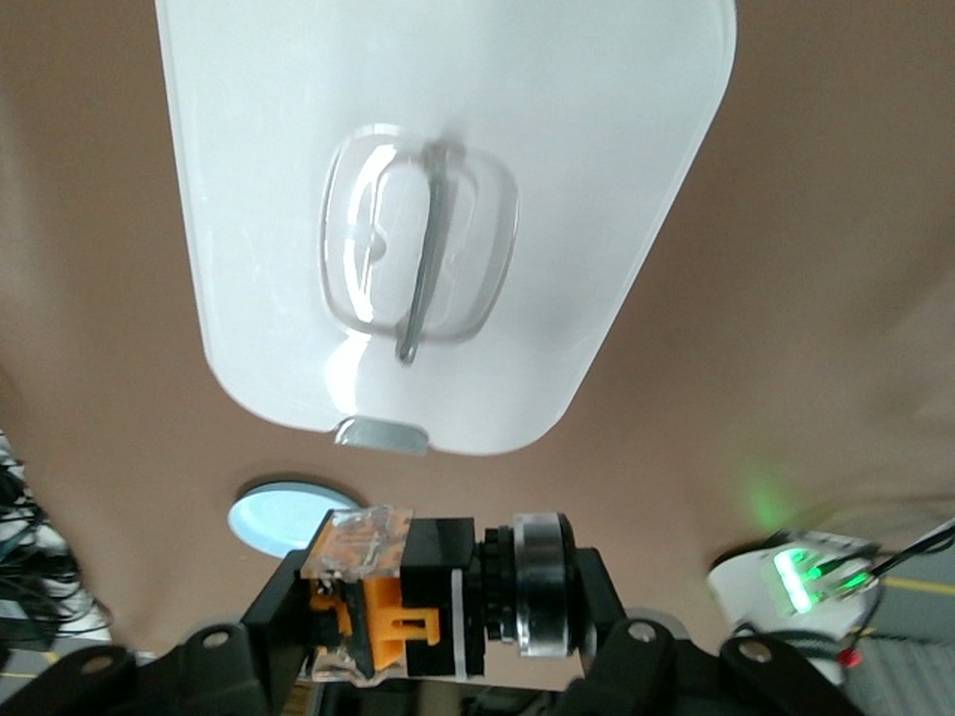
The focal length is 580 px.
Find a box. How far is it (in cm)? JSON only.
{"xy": [597, 178], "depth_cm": 27.3}
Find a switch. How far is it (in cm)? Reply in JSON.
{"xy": [433, 598], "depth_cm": 13.1}
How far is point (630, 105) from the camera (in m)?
0.247
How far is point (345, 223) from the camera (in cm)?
29.2
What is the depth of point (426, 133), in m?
0.257
